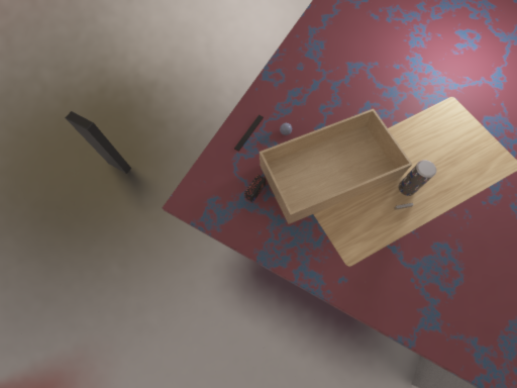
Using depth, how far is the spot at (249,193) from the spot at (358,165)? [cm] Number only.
36
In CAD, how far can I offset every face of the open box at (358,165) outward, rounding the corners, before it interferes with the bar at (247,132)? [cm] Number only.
9
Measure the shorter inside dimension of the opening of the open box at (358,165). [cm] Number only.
20
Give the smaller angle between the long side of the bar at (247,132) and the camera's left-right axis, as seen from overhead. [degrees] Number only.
58
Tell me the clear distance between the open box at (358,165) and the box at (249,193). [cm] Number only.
1
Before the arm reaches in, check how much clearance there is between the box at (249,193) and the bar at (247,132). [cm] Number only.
12
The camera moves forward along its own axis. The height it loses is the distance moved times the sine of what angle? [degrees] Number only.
67
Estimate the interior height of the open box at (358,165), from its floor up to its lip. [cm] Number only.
8
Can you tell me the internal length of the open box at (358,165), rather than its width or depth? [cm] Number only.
37
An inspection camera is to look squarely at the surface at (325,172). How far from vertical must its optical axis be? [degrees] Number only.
0
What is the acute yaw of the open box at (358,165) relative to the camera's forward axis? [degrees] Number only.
70
